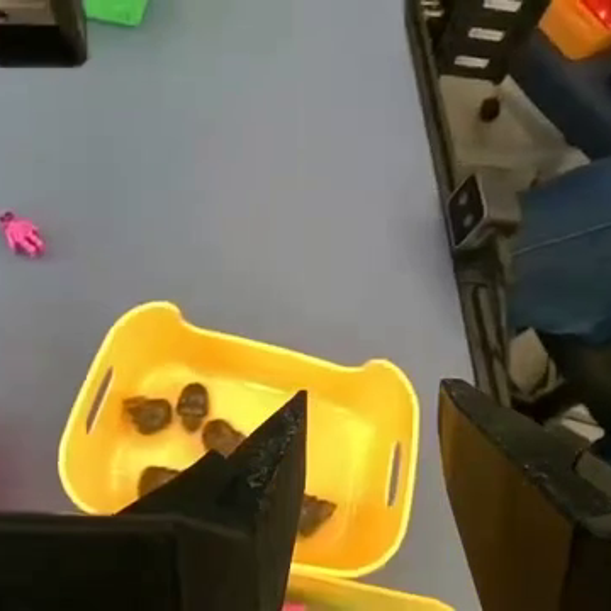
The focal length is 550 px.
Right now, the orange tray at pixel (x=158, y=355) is 21 cm from the gripper tips.
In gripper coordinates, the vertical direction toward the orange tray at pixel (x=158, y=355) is down.
